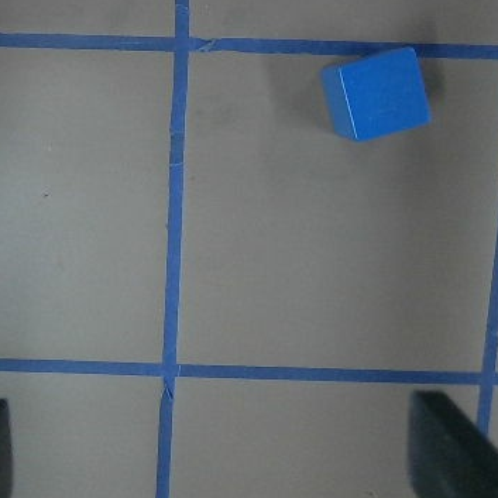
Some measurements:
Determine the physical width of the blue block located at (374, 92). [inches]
2.4 inches
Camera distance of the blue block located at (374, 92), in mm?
410 millimeters
